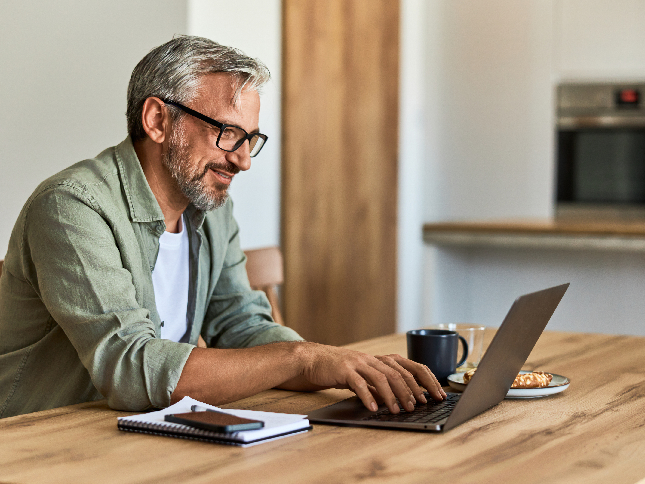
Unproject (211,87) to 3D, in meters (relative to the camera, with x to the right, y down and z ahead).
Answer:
(-0.18, -0.26, 1.36)

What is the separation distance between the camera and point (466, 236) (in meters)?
3.44

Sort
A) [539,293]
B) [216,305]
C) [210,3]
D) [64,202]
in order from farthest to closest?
[210,3] → [216,305] → [64,202] → [539,293]

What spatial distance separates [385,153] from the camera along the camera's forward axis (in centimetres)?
358

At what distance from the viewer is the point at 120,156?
4.47ft

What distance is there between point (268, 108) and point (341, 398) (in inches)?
84.6

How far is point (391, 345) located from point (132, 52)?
154 centimetres

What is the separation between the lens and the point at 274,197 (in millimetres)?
3335

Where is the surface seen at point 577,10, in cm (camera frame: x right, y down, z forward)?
(113, -102, 363)

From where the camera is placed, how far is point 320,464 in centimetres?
82

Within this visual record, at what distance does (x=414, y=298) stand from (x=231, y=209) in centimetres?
220

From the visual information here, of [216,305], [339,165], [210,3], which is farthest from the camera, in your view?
[339,165]

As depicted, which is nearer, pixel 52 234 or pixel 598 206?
pixel 52 234

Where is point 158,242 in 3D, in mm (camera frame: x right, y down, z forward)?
(-276, 1, 1372)

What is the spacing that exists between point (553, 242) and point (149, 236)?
2.19 metres

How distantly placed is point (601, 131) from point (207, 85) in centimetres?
279

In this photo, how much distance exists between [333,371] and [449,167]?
2.86m

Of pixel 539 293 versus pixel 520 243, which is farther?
pixel 520 243

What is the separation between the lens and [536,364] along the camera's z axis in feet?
4.66

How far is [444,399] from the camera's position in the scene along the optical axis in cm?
112

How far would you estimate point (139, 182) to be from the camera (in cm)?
133

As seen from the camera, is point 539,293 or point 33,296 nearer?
point 539,293

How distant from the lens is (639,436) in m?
0.95
